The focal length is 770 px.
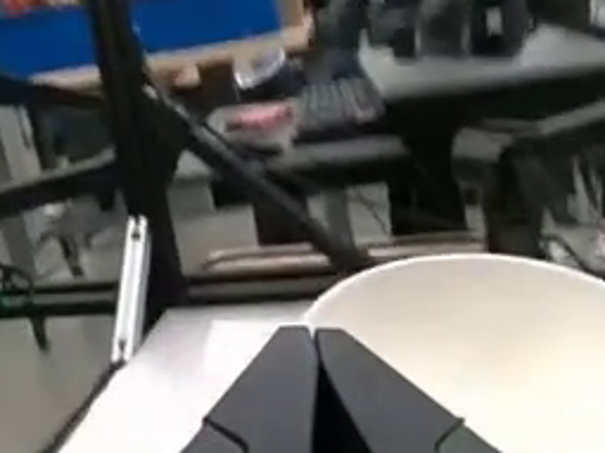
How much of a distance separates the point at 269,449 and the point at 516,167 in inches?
28.18

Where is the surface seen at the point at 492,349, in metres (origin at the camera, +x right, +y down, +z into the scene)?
(0.090, 0.060, 0.384)

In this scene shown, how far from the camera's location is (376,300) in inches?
15.08

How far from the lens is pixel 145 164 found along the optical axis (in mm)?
821

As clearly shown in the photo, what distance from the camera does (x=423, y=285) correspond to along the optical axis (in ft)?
1.280

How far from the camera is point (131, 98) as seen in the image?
792 mm

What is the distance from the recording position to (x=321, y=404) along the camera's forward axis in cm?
8.5

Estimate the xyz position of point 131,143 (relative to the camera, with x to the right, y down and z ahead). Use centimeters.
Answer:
(-18.1, -8.8, 80.7)

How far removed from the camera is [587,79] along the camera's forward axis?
0.796 m

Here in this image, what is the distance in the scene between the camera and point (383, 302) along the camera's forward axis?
38.4 cm

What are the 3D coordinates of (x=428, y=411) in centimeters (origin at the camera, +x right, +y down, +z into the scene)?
(1.2, 1.8, 7.8)

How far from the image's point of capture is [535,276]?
38.5cm

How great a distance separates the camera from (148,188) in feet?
2.722
